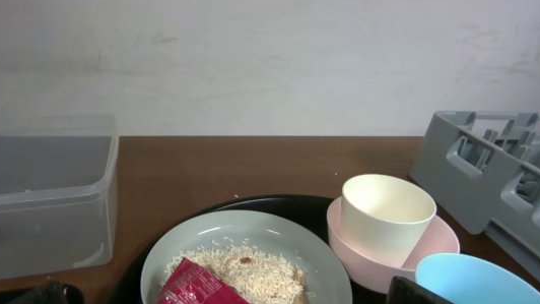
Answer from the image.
Placing a thin print of this photo face up on a lightbox and looking down, which side would the white cup appear on: left or right?
right
One statement says the white cup is right of the image centre; another says it is left. Which should be rejected, the second or the first?
the second
